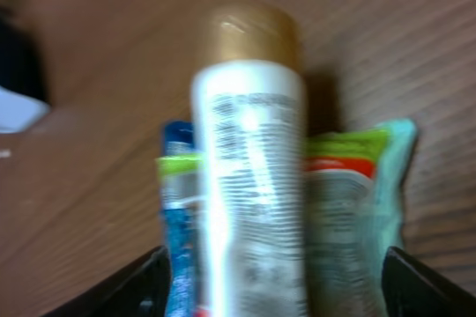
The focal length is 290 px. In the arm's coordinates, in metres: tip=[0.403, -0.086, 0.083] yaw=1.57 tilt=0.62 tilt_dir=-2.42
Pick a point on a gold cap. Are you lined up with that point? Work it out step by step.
Gold cap: pixel (251, 33)
Going straight down, the gripper lands at: (294, 248)
Error right in the image ≈ -0.019 m
Error up in the image ≈ 0.087 m
Image right, in the arm's axes = (cos(yaw), sin(yaw)) = (cos(1.57), sin(1.57)) = (0.001, 1.000)
Image up, in the arm's axes = (-sin(yaw), cos(yaw)) = (-1.000, 0.001)
Move = error right × image right + error up × image up = -0.019 × (0.001, 1.000) + 0.087 × (-1.000, 0.001) = (-0.087, -0.019) m
New position = tip + move = (0.403, -0.086) + (-0.087, -0.019) = (0.316, -0.105) m
Length of the move = √((-0.087)² + (-0.019)²) = 0.089 m
Lined up (within 0.02 m)? 0.089 ≥ 0.02, so no
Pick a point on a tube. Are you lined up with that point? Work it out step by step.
Tube: pixel (247, 89)
Going straight down, the gripper lands at: (294, 248)
Error right in the image ≈ -0.018 m
Error up in the image ≈ 0.062 m
Image right, in the arm's axes = (cos(yaw), sin(yaw)) = (cos(1.57), sin(1.57)) = (0.001, 1.000)
Image up, in the arm's axes = (-sin(yaw), cos(yaw)) = (-1.000, 0.001)
Move = error right × image right + error up × image up = -0.018 × (0.001, 1.000) + 0.062 × (-1.000, 0.001) = (-0.062, -0.018) m
New position = tip + move = (0.403, -0.086) + (-0.062, -0.018) = (0.341, -0.104) m
Length of the move = √((-0.062)² + (-0.018)²) = 0.065 m
Lined up (within 0.02 m)? 0.065 ≥ 0.02, so no
